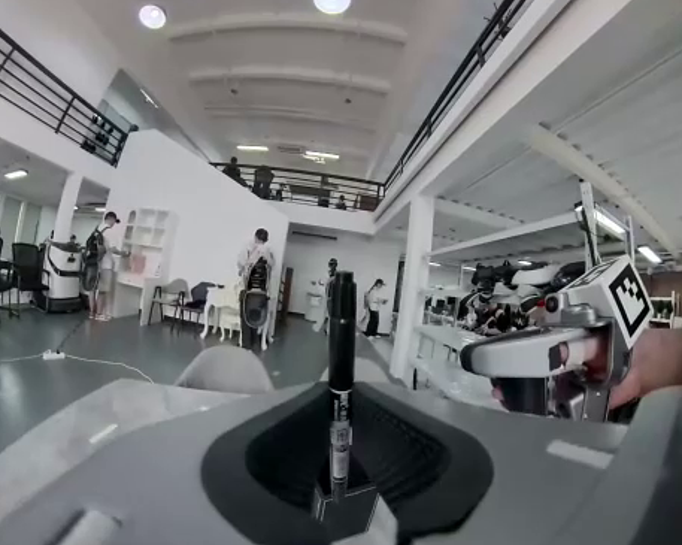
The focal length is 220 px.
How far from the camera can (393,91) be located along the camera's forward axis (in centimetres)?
474.4

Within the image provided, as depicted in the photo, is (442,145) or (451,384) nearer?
(451,384)

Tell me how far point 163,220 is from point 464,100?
450.6cm

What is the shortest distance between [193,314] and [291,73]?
5.986 m

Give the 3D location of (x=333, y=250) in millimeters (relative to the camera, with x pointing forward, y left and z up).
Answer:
(5689, 190, 572)

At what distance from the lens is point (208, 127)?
6143mm

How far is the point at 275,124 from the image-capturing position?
256.76 inches

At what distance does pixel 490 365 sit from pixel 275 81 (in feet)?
23.671

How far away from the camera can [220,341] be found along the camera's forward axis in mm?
3014

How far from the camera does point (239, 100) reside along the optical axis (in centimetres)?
549.4

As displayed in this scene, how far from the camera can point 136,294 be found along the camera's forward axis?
3.062 meters

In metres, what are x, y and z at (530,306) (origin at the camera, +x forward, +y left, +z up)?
(0.991, -1.012, -0.183)

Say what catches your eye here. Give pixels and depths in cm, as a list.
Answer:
- slim black marker [341, 345]: 10.3 cm

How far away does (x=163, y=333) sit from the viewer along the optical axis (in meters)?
2.754

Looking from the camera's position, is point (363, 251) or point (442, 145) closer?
point (442, 145)

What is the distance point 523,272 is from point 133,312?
5155 millimetres

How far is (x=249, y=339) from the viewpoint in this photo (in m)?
2.875

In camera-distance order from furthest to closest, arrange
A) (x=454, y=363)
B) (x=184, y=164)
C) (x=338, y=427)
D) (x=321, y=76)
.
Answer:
(x=321, y=76)
(x=184, y=164)
(x=454, y=363)
(x=338, y=427)
